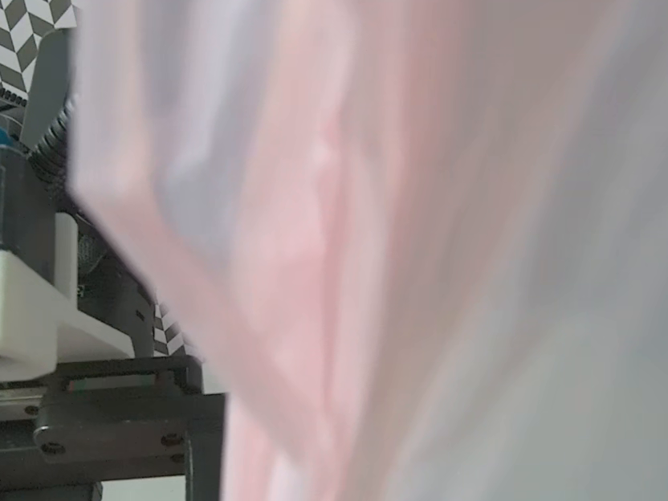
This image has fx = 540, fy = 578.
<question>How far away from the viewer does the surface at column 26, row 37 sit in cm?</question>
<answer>57.6</answer>
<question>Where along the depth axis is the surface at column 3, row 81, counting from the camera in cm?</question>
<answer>58.3</answer>
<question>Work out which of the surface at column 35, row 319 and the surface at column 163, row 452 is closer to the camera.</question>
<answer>surface at column 35, row 319</answer>
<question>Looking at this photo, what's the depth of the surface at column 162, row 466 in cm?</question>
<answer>17.1</answer>
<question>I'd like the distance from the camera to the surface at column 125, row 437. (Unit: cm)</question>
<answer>16.2</answer>
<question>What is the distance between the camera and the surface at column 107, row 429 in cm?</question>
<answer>15.9</answer>
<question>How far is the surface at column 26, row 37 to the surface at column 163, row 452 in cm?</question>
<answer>57.4</answer>
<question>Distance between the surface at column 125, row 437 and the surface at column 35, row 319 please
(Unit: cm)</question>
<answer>6.4</answer>
